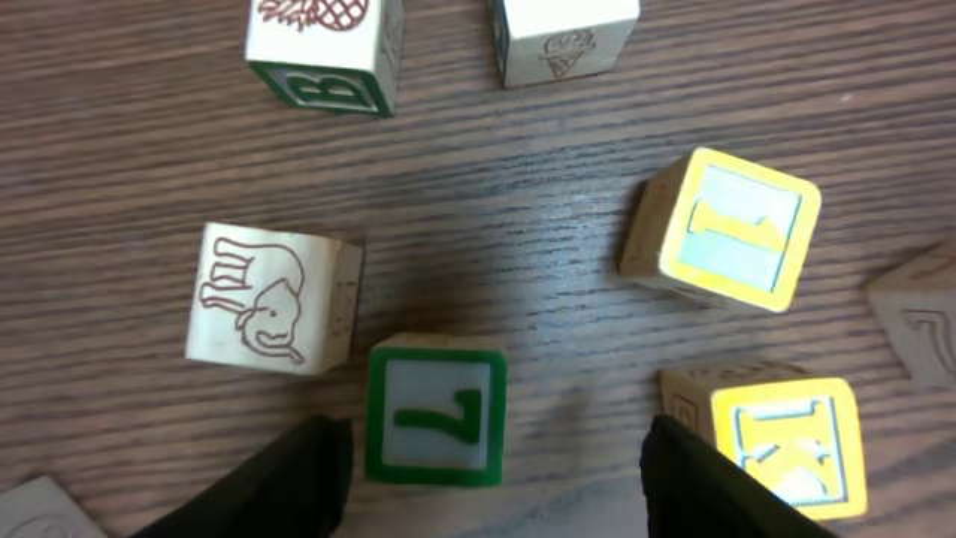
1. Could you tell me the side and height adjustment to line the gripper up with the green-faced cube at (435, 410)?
0.9 centimeters to the left, 0.0 centimeters up
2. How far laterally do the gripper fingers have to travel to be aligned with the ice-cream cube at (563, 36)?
2.0 centimeters to the right
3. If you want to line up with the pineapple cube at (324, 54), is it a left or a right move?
left
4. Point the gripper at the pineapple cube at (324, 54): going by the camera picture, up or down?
up
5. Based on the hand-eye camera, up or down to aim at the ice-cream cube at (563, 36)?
up
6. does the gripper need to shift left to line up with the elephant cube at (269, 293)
yes
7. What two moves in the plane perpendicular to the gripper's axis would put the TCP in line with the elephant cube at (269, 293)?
4.5 centimeters to the left, 2.1 centimeters up
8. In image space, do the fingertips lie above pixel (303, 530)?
yes
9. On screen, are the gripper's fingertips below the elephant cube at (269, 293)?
yes
